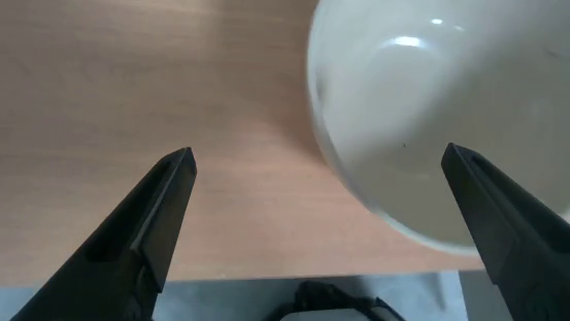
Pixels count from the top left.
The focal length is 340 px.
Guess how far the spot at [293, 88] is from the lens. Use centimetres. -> 21.1
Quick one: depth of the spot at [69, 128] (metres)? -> 0.191
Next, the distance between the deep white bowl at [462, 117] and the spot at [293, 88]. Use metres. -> 0.106
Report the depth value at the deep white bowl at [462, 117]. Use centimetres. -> 20.3
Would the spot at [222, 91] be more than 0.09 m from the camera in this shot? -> Yes
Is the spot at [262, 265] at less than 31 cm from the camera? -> Yes
